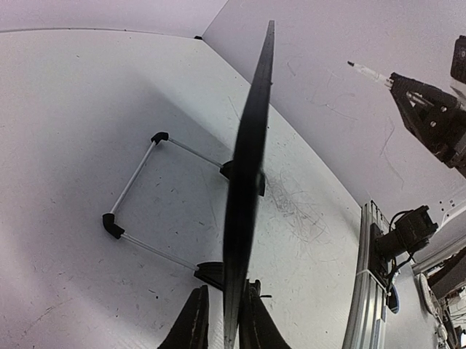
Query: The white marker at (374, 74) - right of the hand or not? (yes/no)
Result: yes
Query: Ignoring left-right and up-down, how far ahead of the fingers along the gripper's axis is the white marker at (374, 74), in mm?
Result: 165 millimeters
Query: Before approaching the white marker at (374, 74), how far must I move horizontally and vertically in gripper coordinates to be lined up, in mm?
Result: 147 millimeters right / 85 millimeters up
